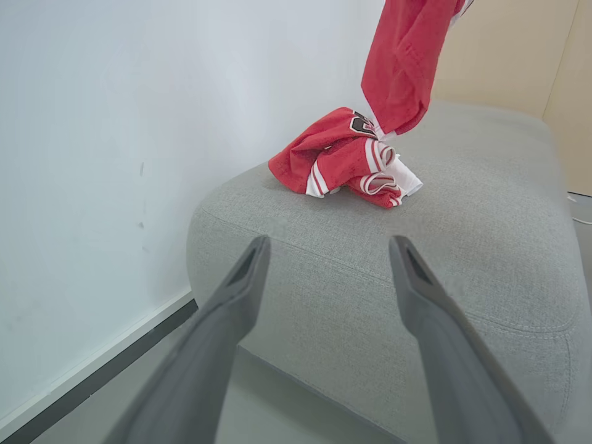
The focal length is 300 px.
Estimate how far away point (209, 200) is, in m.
0.441
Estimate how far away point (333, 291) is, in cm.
33.9
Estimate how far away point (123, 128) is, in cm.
43.5
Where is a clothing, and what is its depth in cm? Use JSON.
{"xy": [415, 20], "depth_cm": 28.5}
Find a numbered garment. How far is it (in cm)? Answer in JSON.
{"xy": [336, 156], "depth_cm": 37.2}
